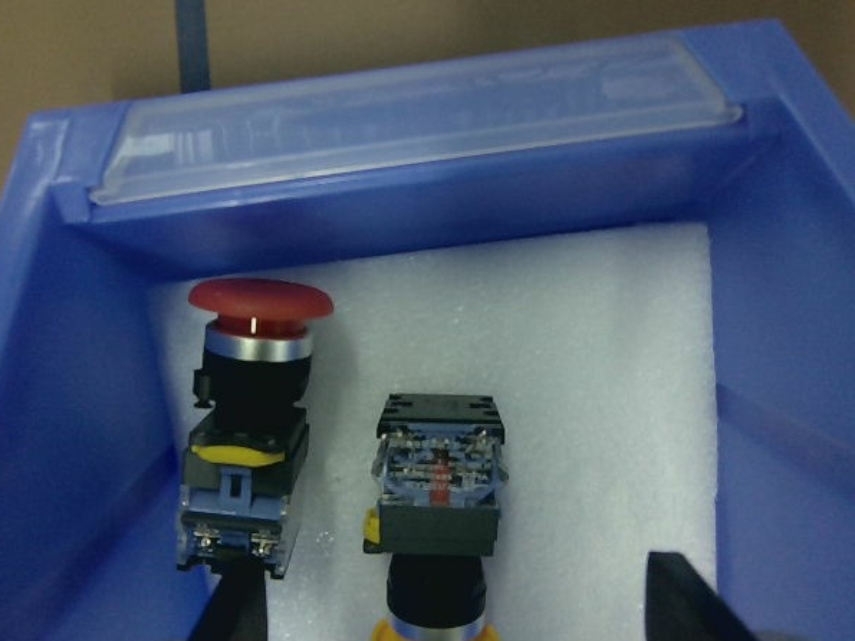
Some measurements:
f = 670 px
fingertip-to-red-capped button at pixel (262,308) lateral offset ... Left: 4.8 centimeters
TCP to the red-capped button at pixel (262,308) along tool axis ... 2.1 centimeters
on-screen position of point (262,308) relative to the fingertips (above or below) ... Above
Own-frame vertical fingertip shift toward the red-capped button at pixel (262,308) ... Up
